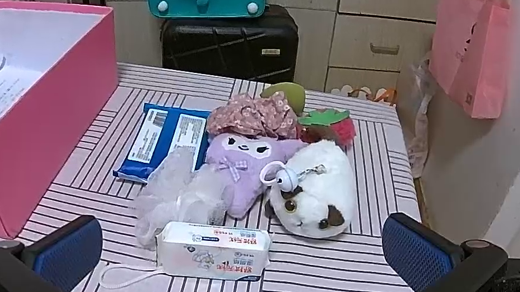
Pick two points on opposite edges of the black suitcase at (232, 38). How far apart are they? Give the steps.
Actual size: about 35.1 cm
Edge pixels: (162, 30), (298, 47)
Apparent size = sqrt((298 - 162)^2 + (47 - 30)^2) = 137 px
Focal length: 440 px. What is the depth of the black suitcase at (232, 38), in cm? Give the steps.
Distance from the camera = focal length * actual size / apparent size = 440 * 35.1 / 137 = 112.7 cm
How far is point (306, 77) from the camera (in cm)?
141.7
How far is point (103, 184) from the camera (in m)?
0.417
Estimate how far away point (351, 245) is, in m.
0.375
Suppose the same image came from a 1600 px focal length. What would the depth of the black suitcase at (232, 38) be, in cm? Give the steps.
Distance from the camera = focal length * actual size / apparent size = 1600 * 35.1 / 137 = 409.9 cm
